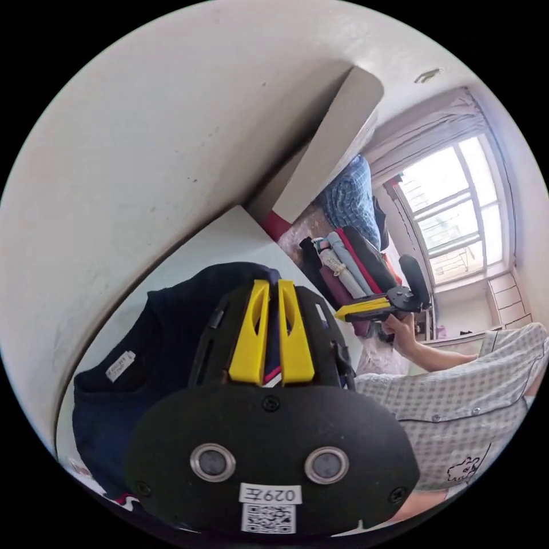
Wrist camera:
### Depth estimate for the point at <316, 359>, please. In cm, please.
6.7 centimeters

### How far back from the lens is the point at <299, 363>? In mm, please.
65 millimeters

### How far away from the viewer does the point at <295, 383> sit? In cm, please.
6.0 centimeters

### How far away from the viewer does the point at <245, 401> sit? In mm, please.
46 millimeters

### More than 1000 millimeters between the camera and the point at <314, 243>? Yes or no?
no

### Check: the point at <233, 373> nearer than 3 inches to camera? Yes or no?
yes

